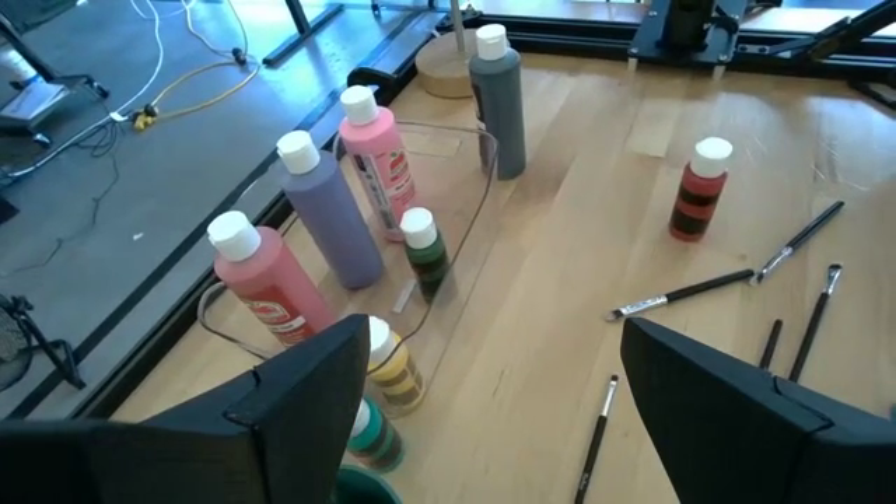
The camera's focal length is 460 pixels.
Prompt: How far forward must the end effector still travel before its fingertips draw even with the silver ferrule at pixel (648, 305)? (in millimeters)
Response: 255 millimeters.

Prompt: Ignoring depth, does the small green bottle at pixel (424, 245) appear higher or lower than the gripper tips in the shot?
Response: Higher.

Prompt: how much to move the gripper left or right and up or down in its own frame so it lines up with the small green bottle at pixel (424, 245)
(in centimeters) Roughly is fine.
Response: Left: 3 centimeters; down: 6 centimeters.

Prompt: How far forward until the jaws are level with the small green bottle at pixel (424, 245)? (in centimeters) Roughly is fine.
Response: 25 centimeters.

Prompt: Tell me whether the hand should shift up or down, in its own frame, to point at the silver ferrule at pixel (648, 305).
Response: Down.

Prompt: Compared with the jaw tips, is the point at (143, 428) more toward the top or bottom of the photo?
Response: Bottom.

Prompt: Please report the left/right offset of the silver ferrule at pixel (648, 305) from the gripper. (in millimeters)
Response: Right: 158 millimeters.

